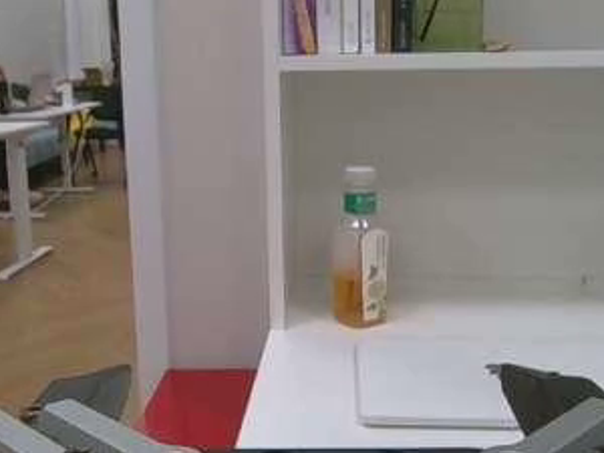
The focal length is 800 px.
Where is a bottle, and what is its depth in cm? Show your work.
Pixel: (361, 246)
Opposite edges: (360, 168), (360, 327)
Apparent span = 327 − 168 = 159 px
True span ≈ 20.2 cm
Distance = focal length × true span ÷ apparent span = 800 × 20.2 ÷ 159 = 101.6 cm
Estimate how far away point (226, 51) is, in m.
1.194
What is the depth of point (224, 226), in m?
1.247
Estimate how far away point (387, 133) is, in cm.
118.5
